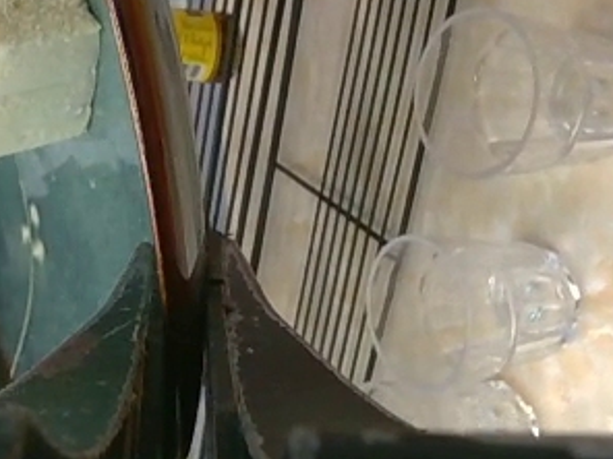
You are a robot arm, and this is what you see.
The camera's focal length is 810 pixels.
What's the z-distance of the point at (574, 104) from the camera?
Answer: 0.411 m
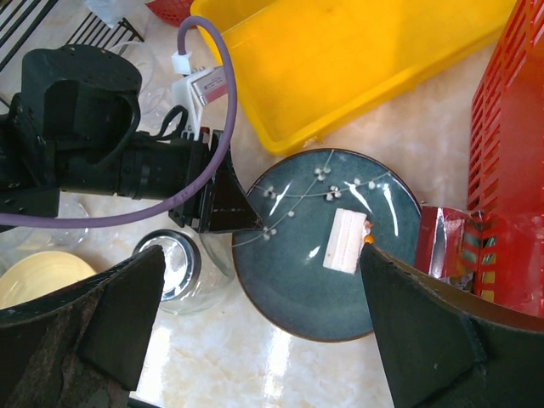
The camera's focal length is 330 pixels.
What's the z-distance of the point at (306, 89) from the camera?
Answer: 0.438 m
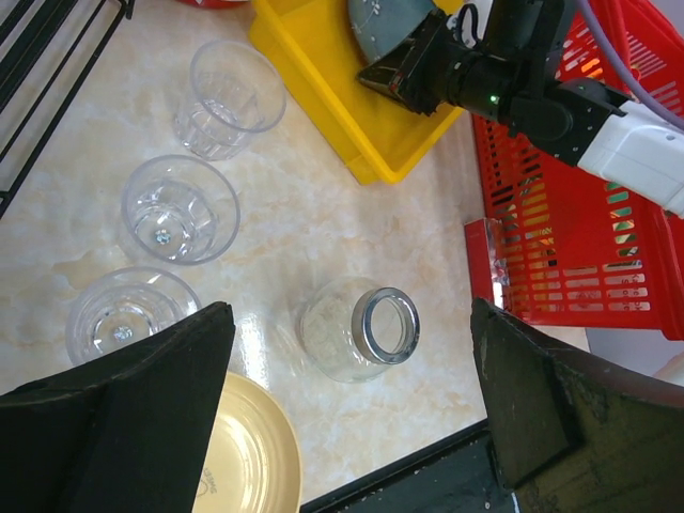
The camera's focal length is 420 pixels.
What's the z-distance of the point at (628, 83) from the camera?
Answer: 0.363 m
